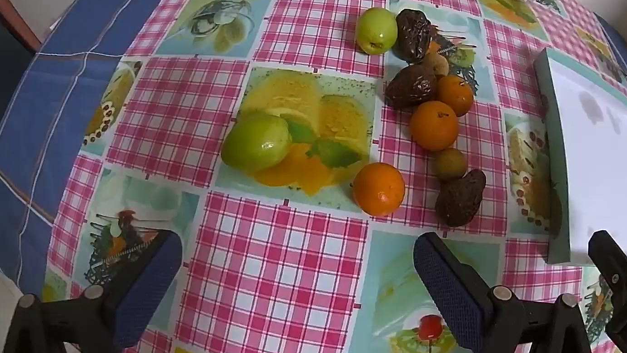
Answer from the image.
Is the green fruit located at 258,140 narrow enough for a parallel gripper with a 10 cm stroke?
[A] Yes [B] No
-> [A]
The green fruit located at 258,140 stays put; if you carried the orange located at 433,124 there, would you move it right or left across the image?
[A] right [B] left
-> [B]
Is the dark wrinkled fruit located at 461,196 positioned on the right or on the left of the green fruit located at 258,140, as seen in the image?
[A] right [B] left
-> [A]
